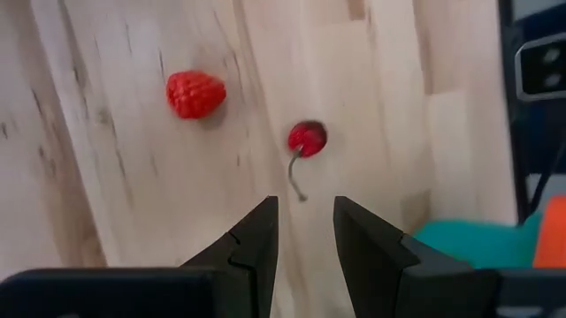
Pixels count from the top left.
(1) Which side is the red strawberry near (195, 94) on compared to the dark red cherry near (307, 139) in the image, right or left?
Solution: left
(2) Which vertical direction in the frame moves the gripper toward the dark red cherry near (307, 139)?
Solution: up
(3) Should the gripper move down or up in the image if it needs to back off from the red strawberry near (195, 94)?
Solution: down
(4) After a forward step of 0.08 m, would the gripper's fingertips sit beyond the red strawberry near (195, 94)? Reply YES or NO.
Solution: YES
